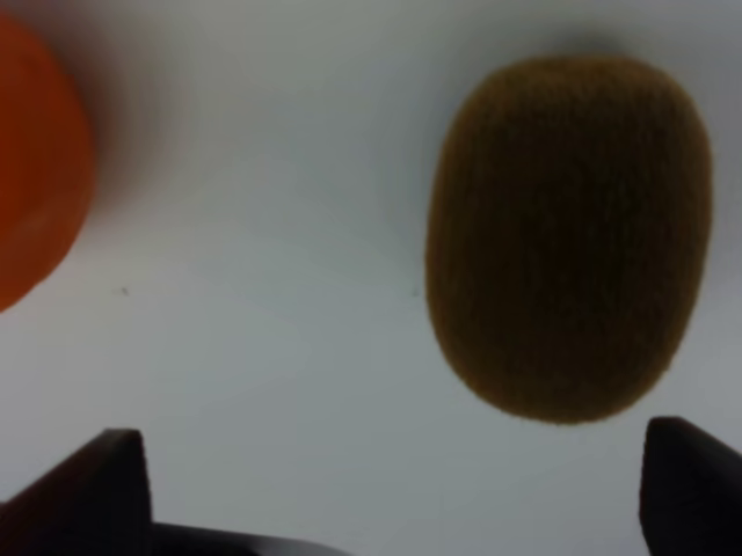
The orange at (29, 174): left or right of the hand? Left.
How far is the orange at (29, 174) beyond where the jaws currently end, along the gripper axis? 36 millimeters.
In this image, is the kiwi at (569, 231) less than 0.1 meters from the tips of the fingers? Yes.
